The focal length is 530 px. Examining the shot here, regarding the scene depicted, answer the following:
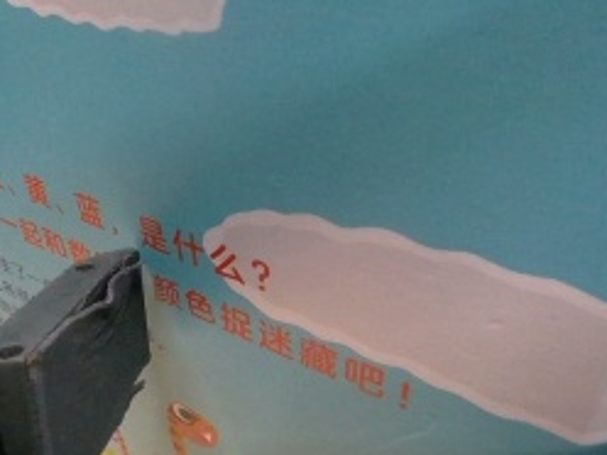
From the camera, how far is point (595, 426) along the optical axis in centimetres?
6.4

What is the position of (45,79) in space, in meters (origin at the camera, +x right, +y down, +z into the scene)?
(-0.041, -0.023, 0.084)

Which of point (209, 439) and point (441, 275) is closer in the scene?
point (441, 275)

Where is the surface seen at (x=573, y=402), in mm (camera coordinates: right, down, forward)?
(33, 21, 64)

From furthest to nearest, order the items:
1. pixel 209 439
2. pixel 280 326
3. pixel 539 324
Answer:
pixel 209 439, pixel 280 326, pixel 539 324

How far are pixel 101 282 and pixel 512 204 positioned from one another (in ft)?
0.20

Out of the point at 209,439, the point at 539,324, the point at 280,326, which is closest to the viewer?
the point at 539,324

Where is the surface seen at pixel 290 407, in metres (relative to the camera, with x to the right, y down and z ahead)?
(-0.002, 0.031, 0.089)

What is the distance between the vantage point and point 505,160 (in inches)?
2.18

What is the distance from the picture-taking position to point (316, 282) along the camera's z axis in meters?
0.07

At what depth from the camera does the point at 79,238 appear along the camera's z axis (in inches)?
3.85

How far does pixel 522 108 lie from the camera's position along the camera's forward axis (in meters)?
0.05

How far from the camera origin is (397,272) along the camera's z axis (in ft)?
0.22

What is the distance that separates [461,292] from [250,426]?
0.172 feet

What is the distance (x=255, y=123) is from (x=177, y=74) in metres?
0.01

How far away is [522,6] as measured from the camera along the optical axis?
49 millimetres

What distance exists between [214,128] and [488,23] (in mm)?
37

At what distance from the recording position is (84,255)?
0.10 meters

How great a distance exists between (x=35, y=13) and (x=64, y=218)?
0.04m

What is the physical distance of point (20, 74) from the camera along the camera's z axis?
0.09 metres

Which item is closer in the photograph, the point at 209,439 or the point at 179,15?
the point at 179,15

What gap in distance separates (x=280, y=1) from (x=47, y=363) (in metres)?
0.05
